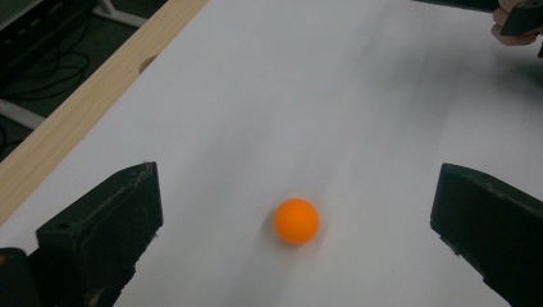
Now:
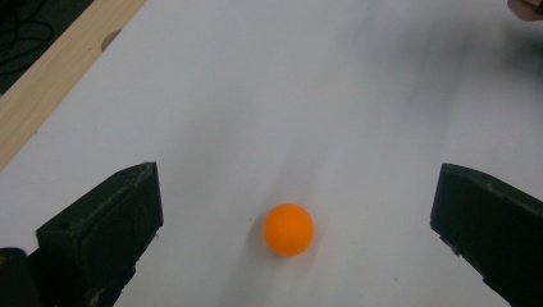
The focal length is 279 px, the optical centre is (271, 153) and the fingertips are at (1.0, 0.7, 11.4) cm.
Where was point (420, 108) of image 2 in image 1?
[418, 119]
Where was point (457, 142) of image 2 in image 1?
[454, 148]
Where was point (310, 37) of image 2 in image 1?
[320, 60]
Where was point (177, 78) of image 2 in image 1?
[202, 96]
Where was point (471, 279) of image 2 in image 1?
[472, 278]
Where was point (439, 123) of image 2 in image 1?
[436, 132]
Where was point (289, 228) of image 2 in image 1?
[296, 220]
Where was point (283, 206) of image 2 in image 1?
[291, 201]
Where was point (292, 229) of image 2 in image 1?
[299, 221]
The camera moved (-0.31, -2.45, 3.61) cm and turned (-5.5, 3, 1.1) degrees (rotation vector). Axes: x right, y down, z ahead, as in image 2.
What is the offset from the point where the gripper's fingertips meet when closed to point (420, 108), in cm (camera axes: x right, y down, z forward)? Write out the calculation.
Same point in image 1: (418, 119)
Lens distortion: small
With the camera's turn undone = (418, 119) rotated by (5.5, -3, -1.1) degrees = (401, 90)
Disparity in x = 401 − 420 = -19 px
Pixels from centre = 401 − 271 = 130 px
Depth = (focal length × move right − pixels from centre × move ahead) / disparity = (279 × (-0.31) − 130 × 3.61) / (-19) = (-86.49 − 469.3) / (-19) = -555.79 / (-19) = 29.3 cm
Right of the camera ≈ 15.8 cm
Down from the camera ≈ -4.8 cm
Offset = (right, down, depth) − fingertips = (15.8, -4.8, 29.3) − (1.0, 0.7, 11.4) = (14.8, -5.5, 17.9) cm
Between the fingers? no
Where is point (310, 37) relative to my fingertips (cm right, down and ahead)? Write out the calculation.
Same point in image 1: (320, 60)
Lens distortion: small
With the camera's turn undone = (320, 60) rotated by (5.5, -3, -1.1) degrees = (305, 29)
Disparity in y = 29 − 37 = -8 px, too small to triangulate
Depth ≈ 33.3 cm
Right of the camera ≈ 4.7 cm
Down from the camera ≈ -14.0 cm
Offset = (right, down, depth) − fingertips = (4.7, -14.0, 33.3) − (1.0, 0.7, 11.4) = (3.7, -14.7, 21.9) cm
Between the fingers? no
